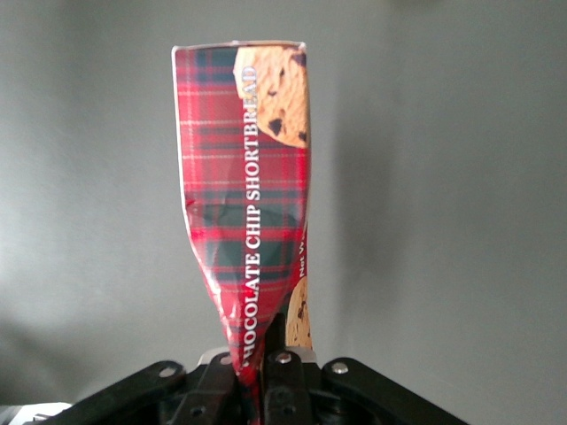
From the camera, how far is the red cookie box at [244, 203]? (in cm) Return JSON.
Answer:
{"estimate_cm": 10.9}
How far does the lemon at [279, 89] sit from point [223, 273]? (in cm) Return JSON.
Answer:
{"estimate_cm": null}
